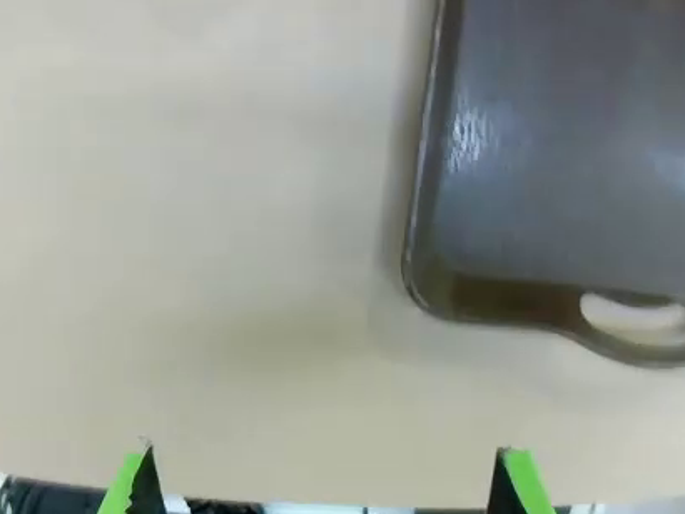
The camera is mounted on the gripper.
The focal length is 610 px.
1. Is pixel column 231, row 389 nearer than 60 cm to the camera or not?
yes
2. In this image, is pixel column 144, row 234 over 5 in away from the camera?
yes
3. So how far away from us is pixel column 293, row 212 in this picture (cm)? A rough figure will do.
28 cm
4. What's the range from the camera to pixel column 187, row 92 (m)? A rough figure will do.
0.26 m
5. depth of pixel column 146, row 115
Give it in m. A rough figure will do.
0.26 m
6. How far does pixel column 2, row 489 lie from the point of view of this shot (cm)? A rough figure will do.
44 cm
